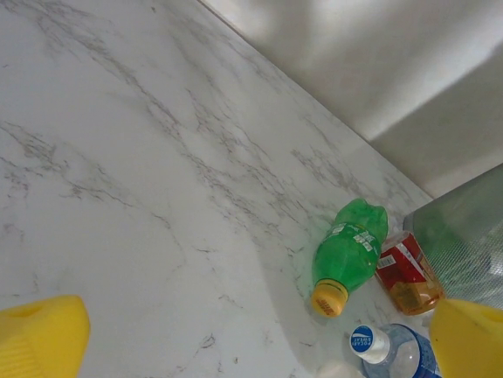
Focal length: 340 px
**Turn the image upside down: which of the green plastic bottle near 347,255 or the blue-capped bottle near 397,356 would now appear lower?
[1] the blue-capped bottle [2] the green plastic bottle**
[2]

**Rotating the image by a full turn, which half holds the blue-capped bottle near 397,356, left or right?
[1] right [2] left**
[1]

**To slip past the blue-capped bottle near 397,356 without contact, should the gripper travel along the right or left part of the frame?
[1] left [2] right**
[1]

